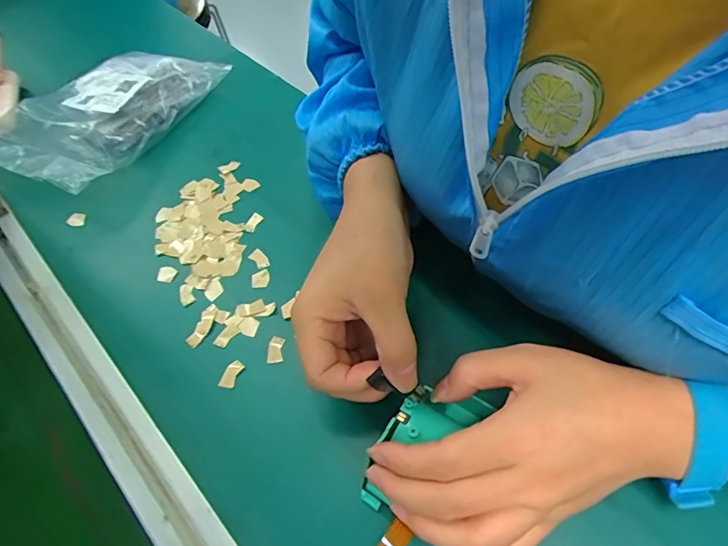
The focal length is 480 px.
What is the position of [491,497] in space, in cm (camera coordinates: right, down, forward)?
(6.1, 10.8, 23.1)

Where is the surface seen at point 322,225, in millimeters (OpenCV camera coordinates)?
(-36, -41, 415)

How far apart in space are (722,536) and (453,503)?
0.17 m

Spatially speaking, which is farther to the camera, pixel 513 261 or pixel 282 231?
pixel 282 231

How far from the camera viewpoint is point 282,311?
37.3 cm

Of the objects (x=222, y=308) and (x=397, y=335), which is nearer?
(x=397, y=335)

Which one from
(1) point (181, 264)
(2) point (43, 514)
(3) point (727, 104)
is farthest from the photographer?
(1) point (181, 264)

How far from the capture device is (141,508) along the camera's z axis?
302 mm

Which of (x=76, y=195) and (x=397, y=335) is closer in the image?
(x=397, y=335)

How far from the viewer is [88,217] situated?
1.411 feet

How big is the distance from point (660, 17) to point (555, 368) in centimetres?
16.6

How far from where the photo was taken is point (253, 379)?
345 millimetres

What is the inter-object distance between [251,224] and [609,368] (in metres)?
0.30

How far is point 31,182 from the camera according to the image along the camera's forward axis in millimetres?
426

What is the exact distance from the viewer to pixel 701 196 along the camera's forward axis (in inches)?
7.47

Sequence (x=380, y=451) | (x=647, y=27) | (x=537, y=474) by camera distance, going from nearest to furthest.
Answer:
(x=647, y=27) < (x=537, y=474) < (x=380, y=451)

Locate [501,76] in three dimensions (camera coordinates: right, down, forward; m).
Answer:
(0.061, -0.087, 0.211)

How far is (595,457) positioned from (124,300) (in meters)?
0.35

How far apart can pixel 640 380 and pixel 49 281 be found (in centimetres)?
42.1

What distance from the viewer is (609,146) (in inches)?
7.37

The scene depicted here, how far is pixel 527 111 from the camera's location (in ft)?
0.74

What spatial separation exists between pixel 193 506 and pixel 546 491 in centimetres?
20.8

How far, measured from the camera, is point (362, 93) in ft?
1.13
